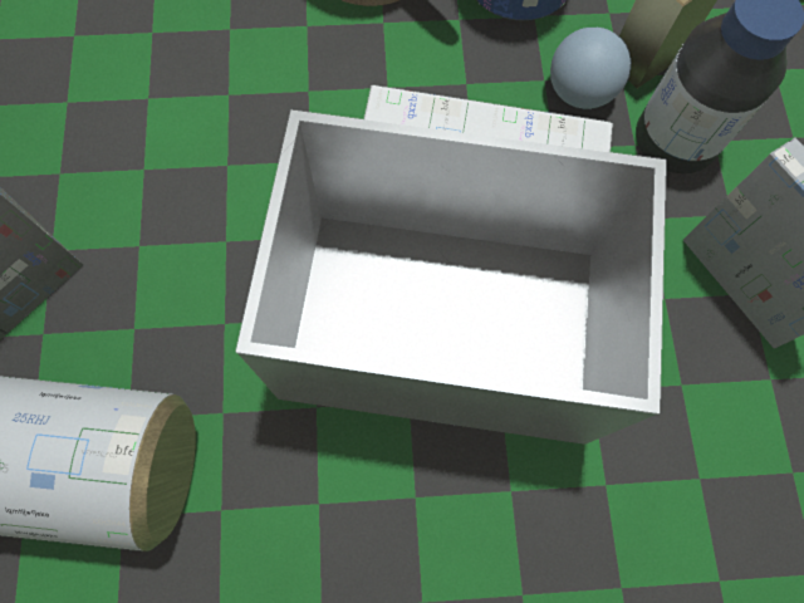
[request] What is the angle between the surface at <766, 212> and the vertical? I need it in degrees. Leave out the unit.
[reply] 0
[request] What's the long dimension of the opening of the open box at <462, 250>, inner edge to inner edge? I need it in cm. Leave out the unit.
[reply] 15
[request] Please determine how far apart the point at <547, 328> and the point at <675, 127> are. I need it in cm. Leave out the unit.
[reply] 12
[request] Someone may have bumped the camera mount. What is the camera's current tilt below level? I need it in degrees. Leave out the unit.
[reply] 72
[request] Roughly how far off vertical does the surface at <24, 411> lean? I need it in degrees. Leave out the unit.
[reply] 61
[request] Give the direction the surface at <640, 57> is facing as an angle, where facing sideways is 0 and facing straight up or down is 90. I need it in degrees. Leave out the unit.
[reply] 0
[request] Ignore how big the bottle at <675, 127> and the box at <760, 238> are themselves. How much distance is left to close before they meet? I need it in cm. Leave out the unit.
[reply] 3
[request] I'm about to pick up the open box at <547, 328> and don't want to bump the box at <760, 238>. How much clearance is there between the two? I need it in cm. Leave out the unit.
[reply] 5
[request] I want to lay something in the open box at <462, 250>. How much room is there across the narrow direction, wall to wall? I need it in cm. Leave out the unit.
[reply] 9
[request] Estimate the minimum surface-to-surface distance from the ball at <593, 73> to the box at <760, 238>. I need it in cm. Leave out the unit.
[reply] 8
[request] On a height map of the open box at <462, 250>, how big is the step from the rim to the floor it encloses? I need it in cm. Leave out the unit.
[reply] 9
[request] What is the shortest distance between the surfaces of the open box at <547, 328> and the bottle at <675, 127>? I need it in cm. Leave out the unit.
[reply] 7
